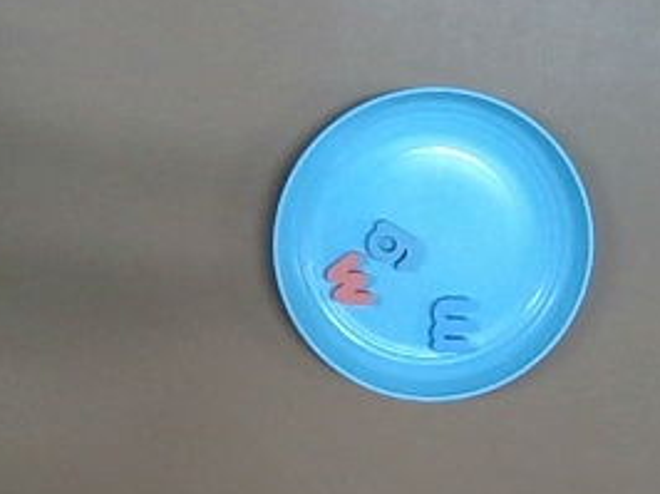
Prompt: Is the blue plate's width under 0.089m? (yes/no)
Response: no

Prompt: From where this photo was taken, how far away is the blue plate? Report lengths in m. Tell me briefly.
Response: The blue plate appears at a camera distance of 0.609m.

